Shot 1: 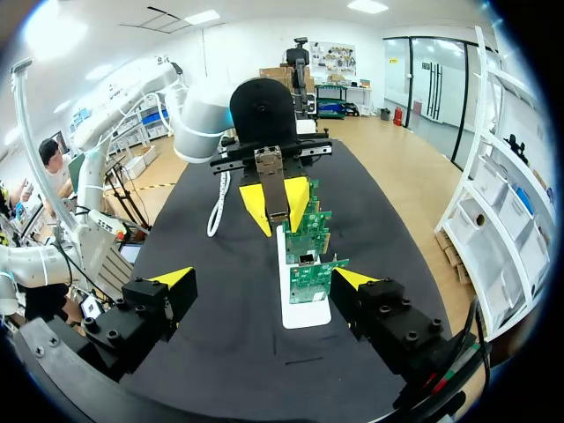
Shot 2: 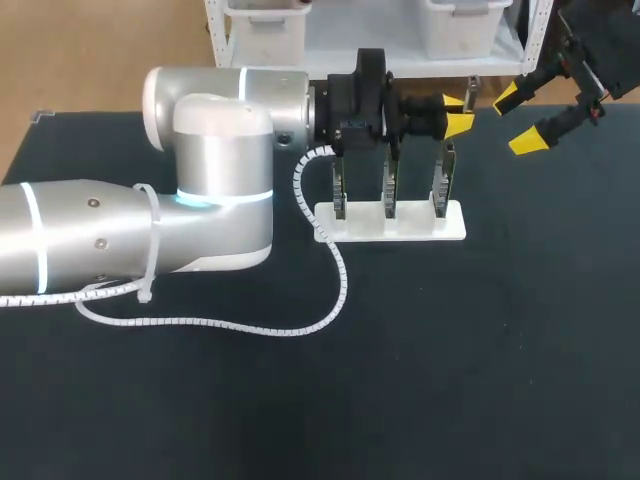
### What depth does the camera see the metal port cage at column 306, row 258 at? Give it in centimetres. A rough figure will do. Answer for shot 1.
The distance from the camera to the metal port cage at column 306, row 258 is 18 centimetres.

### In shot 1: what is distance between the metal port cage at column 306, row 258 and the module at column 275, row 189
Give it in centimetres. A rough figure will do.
From the metal port cage at column 306, row 258 to the module at column 275, row 189 it is 10 centimetres.

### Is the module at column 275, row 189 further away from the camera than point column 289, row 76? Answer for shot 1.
nope

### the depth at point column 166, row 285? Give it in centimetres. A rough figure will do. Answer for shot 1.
The camera is separated from point column 166, row 285 by 7 centimetres.

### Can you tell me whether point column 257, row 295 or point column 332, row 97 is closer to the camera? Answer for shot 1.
Of point column 257, row 295 and point column 332, row 97, the lower depth value goes to point column 257, row 295.

